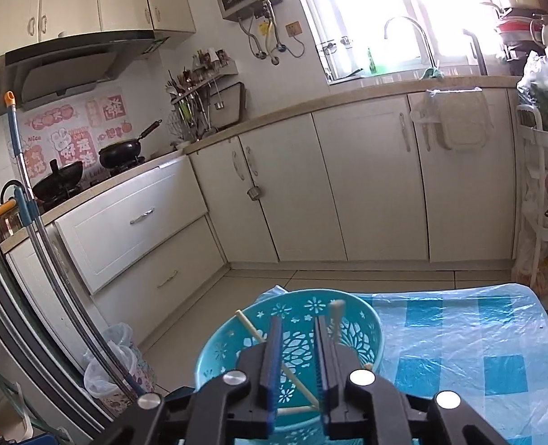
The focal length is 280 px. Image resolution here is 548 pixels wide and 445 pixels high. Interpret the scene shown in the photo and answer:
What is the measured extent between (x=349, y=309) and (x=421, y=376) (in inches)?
6.25

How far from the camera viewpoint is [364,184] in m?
1.02

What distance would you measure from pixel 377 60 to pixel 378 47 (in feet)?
0.28

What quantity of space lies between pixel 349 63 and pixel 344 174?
31.32 inches

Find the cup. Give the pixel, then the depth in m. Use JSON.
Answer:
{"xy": [221, 351], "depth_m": 0.199}

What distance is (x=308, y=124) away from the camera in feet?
3.39

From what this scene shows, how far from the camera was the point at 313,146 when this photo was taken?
3.490ft

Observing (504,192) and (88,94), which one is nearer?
(504,192)

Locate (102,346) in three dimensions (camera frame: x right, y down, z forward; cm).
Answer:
(-41.3, 27.2, 51.4)

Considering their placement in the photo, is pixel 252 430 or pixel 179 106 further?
pixel 179 106

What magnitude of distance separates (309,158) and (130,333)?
3.233 feet

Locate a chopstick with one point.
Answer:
(337, 316)

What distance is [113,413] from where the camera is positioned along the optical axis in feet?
1.99

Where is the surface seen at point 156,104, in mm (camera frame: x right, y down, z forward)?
(-890, -902, 1824)

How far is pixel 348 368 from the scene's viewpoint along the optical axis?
77 millimetres

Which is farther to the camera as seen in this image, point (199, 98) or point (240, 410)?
point (199, 98)

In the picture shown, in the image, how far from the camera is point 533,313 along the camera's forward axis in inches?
9.36

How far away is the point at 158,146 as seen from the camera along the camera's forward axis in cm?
185.1

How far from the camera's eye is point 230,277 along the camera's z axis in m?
1.60
